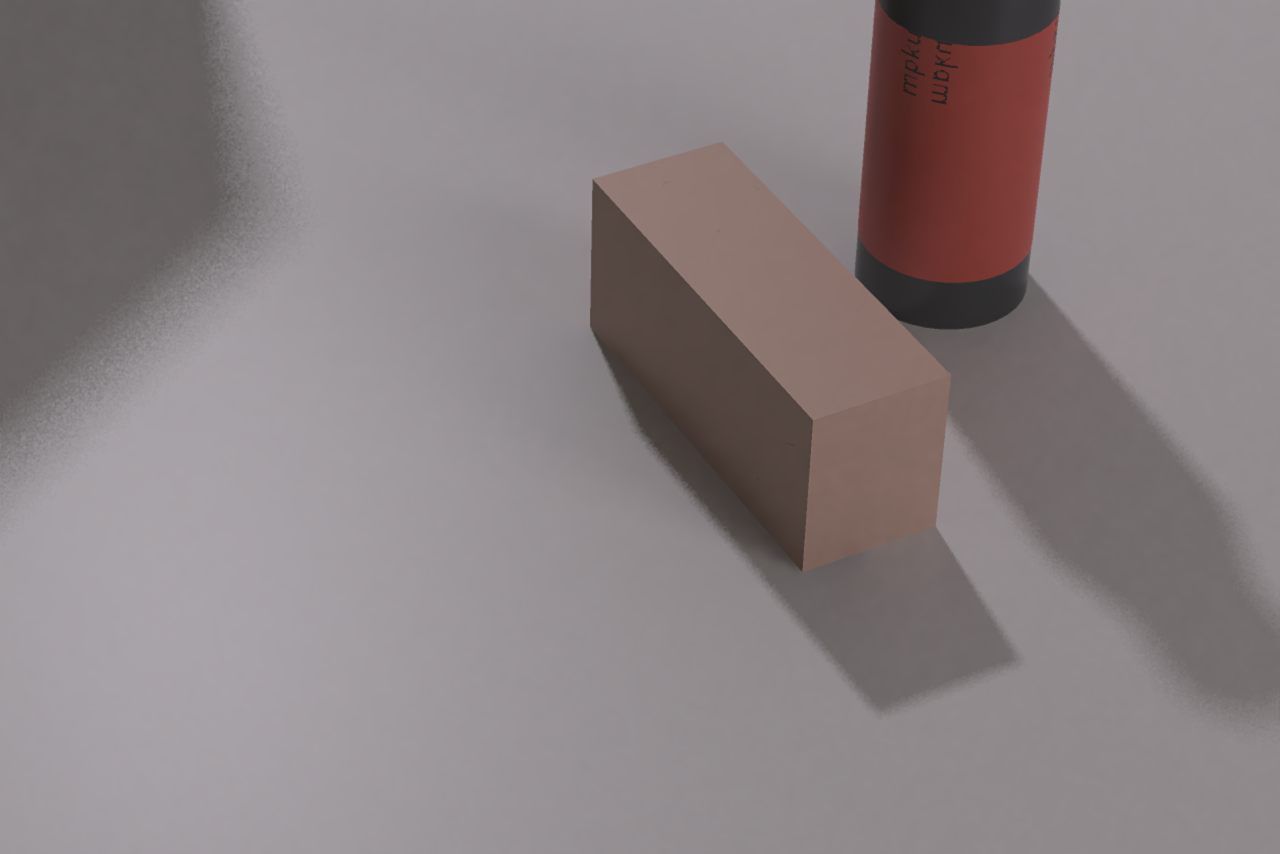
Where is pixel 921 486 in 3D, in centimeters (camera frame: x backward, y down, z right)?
(-79.4, 1.4, 6.6)

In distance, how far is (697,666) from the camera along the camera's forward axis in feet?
2.511

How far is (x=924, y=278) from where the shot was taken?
857 mm

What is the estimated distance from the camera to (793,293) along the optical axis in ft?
2.625

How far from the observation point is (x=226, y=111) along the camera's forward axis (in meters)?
0.937

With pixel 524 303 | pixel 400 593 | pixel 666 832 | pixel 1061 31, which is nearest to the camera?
pixel 666 832

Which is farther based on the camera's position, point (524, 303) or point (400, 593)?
point (524, 303)

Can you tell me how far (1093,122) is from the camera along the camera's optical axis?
0.942m

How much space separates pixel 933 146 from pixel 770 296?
0.065m

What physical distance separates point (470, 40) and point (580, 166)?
2.77 inches

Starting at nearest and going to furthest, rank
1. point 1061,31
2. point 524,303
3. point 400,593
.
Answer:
point 400,593, point 524,303, point 1061,31

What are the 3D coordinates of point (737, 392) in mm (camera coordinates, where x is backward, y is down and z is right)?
(-795, -8, 23)

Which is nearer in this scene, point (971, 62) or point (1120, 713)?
point (1120, 713)

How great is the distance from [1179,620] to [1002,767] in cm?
6.7

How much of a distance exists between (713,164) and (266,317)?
122 mm

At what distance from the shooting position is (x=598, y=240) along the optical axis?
0.843 metres

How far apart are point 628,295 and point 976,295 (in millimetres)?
92

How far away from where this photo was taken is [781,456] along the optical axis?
78.3 centimetres

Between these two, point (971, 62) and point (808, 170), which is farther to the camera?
point (808, 170)

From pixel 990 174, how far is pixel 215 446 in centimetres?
20.2

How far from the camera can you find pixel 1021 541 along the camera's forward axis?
2.631ft

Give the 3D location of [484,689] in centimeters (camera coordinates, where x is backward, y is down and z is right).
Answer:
(-75.8, 5.9, -3.5)

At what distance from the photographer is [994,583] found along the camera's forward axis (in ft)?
2.592
